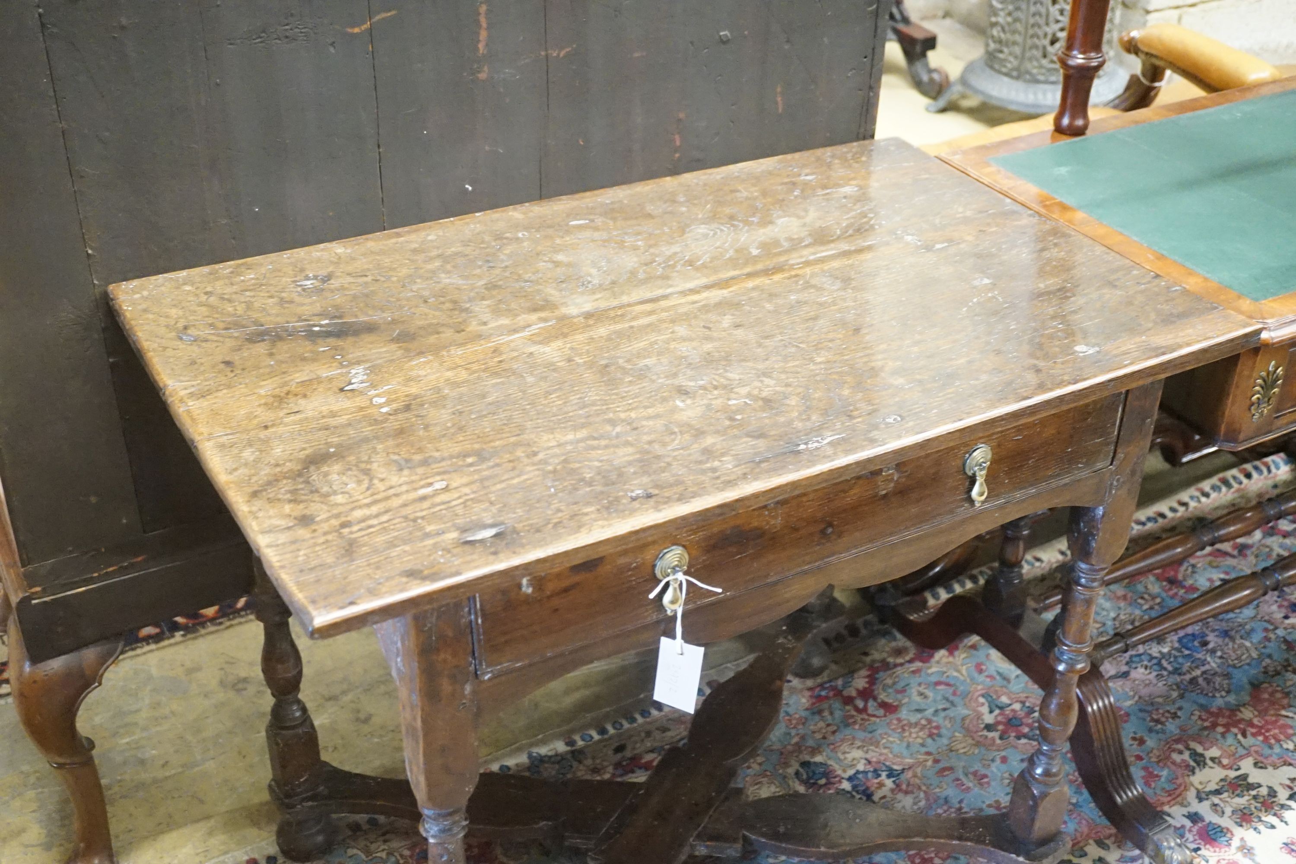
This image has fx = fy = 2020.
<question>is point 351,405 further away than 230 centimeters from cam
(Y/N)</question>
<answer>N</answer>
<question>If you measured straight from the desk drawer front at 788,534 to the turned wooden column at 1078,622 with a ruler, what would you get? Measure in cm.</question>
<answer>41.7</answer>
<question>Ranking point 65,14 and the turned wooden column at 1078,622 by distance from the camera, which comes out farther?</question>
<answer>turned wooden column at 1078,622</answer>
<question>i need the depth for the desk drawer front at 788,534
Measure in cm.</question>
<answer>161.4</answer>
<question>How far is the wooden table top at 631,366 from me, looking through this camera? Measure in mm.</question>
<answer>1650</answer>
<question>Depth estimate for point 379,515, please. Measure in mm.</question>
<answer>1474</answer>
